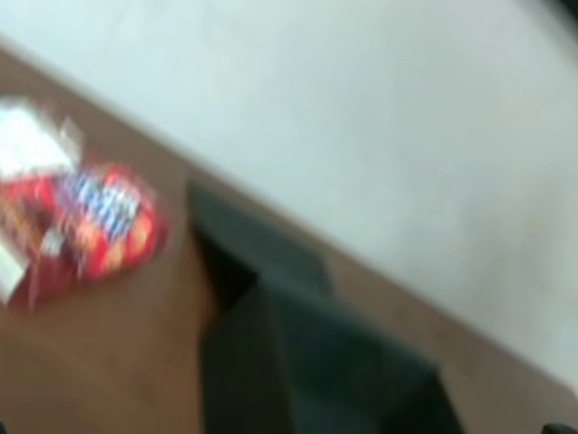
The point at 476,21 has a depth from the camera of 0.640 meters.
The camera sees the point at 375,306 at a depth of 0.716 meters.
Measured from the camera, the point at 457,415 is 0.447 meters away.
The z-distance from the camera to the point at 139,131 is 0.622 meters.
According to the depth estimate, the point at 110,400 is 0.328 meters from the camera.
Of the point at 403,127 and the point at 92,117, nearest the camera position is the point at 92,117.
